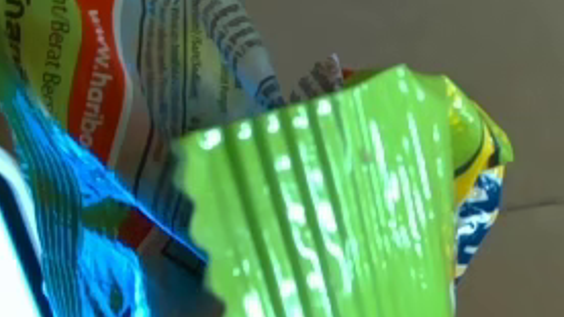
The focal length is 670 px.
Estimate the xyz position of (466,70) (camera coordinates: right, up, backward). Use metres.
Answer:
(0.068, 0.032, -0.236)

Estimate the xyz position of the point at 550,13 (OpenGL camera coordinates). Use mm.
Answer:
(96, 52, -225)

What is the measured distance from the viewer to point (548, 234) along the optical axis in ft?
0.844

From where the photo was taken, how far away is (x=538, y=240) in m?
0.259

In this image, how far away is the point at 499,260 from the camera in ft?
0.866

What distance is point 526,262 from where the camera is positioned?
0.862 ft

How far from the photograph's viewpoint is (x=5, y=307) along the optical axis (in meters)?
0.187

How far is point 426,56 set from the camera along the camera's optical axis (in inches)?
9.26

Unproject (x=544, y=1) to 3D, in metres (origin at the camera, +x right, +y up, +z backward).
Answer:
(0.094, 0.056, -0.223)

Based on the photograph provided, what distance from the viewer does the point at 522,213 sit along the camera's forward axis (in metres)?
0.255

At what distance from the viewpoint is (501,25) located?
0.749 ft

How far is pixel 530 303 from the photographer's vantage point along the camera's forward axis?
0.886ft
